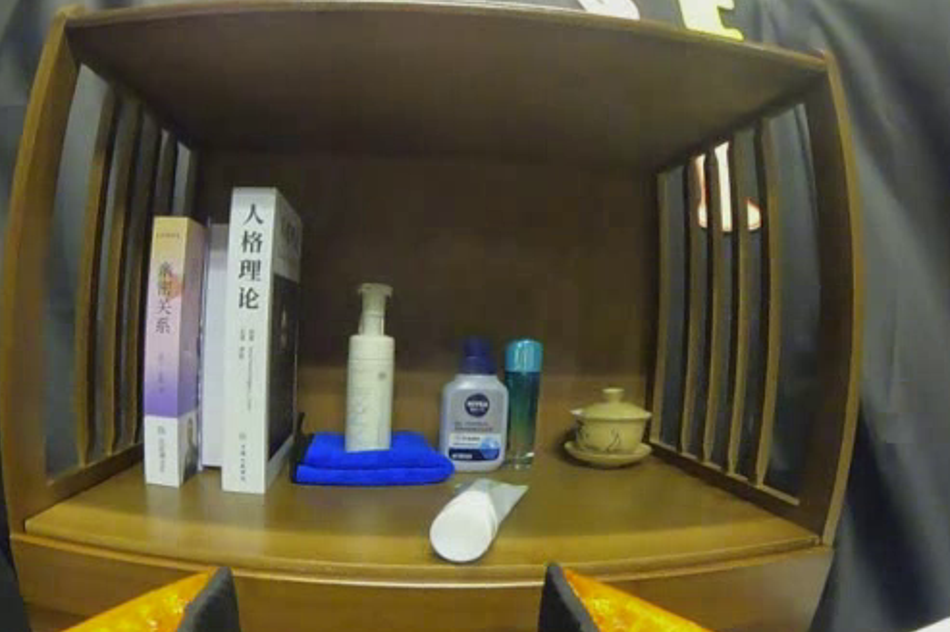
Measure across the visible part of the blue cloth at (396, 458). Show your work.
True size ≈ 12.4 cm
Edge pixels: (301, 458), (448, 458)
Size in the image = 448 - 301 = 147 px
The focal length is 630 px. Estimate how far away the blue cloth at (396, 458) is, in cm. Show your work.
Depth = focal length · true size / size in the image = 630 · 12.4 / 147 = 53.1 cm
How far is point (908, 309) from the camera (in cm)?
91.1
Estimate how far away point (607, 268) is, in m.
0.704
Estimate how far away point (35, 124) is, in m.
0.323
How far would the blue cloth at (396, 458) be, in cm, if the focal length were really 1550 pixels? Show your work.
Depth = focal length · true size / size in the image = 1550 · 12.4 / 147 = 130.7 cm
